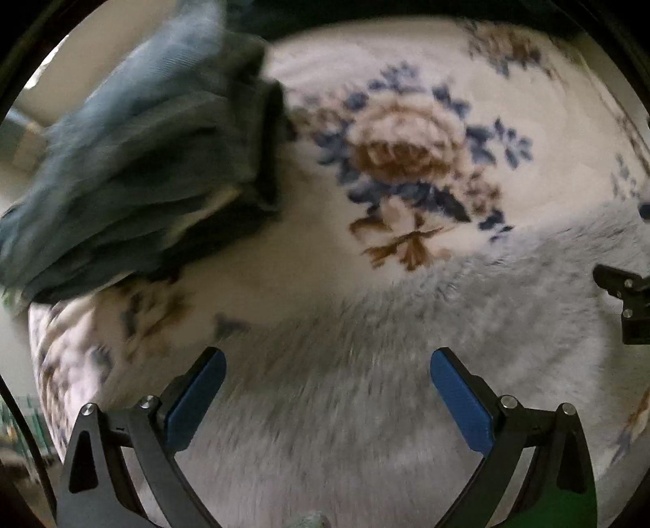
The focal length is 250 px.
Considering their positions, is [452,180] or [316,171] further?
[316,171]

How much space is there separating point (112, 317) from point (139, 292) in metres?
0.087

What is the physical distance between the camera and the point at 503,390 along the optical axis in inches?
6.26

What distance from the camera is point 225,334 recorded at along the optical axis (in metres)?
0.223

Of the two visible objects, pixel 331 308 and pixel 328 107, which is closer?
pixel 331 308

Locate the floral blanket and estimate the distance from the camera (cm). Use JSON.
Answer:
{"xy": [406, 142], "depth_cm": 21.2}

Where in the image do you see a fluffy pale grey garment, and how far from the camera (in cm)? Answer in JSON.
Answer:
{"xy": [365, 358], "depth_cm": 19.3}

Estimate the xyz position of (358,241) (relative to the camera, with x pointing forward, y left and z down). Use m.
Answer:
(0.209, -0.028, -0.029)

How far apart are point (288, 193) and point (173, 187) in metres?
0.122

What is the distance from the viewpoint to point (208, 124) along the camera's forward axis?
113 millimetres

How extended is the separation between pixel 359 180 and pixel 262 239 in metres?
0.106

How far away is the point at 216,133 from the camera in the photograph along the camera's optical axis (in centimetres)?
12.0

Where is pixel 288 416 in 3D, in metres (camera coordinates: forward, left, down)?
(0.198, 0.034, 0.127)

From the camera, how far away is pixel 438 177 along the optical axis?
201 mm

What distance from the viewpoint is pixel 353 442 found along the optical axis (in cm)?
18.2

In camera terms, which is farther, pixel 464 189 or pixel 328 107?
pixel 328 107

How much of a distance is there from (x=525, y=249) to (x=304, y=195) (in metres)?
0.216

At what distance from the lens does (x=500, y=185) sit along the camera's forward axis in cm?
18.6

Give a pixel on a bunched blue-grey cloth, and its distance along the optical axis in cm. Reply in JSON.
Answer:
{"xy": [142, 162], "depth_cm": 10.5}

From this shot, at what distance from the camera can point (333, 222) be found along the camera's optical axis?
21.7cm
